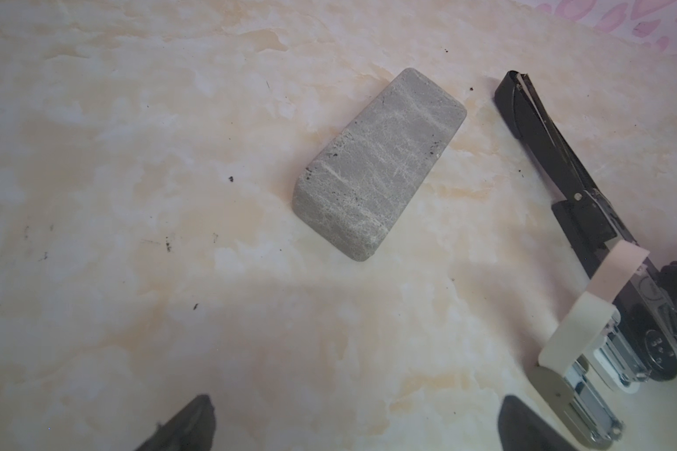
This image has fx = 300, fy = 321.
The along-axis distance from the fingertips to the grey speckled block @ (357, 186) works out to 0.123 meters.
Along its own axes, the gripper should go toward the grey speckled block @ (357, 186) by 0.005 meters right and 0.033 meters up.
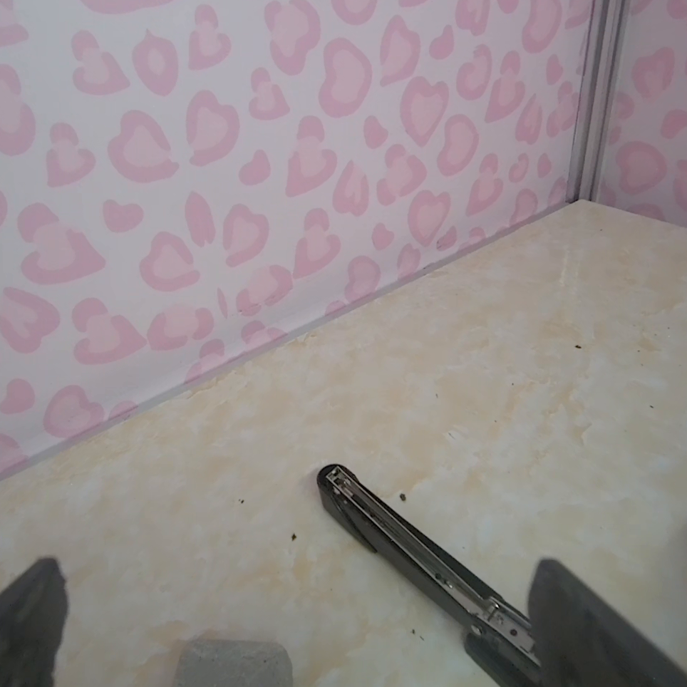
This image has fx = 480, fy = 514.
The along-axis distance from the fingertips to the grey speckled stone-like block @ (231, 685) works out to 0.090 meters.
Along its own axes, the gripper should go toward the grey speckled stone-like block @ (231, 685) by 0.031 meters left and 0.205 meters down.
